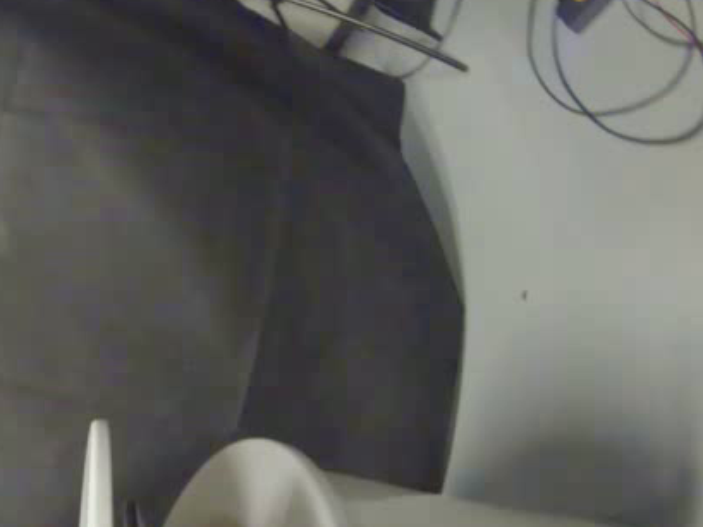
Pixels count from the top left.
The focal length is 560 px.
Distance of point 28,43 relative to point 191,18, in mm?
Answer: 334 millimeters
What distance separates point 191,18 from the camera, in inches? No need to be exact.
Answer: 38 inches
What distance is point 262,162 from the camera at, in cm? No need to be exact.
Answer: 88 centimeters
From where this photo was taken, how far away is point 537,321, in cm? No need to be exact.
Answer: 77 centimeters
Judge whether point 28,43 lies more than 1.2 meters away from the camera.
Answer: no
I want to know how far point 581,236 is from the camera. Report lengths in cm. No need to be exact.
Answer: 73 centimeters
